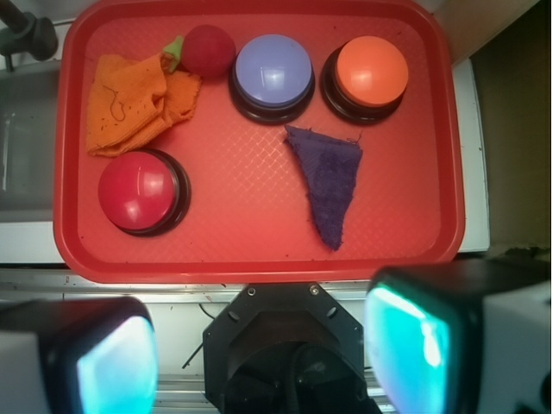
**Estimate how far point [181, 256] lies from the red ball seen at [208, 51] in the physical scene.
[A] 46.7 cm
[B] 21.6 cm
[C] 100.8 cm
[D] 10.0 cm**
[B] 21.6 cm

**Camera distance of the folded orange cloth seen at [134, 103]?
[A] 28.9 cm
[B] 44.7 cm
[C] 69.1 cm
[D] 18.7 cm**
[A] 28.9 cm

**the depth at the big red button seen at [140, 192]?
[A] 18.6 cm
[B] 12.8 cm
[C] 27.1 cm
[D] 8.8 cm**
[C] 27.1 cm

**I need to know if the orange button seen at [371, 77] is closer than 40 cm to the camera.
[A] No
[B] Yes**
[B] Yes

**Estimate the camera's range to the small dark purple knitted rag seen at [328, 178].
[A] 17.0 cm
[B] 29.6 cm**
[B] 29.6 cm

**I'd like the distance from the camera to point [185, 319].
[A] 30.4 cm
[B] 59.5 cm**
[A] 30.4 cm

**In this picture, how far from the camera is the red tray seen at [260, 250]?
[A] 17.3 cm
[B] 9.8 cm
[C] 30.5 cm
[D] 5.5 cm**
[C] 30.5 cm

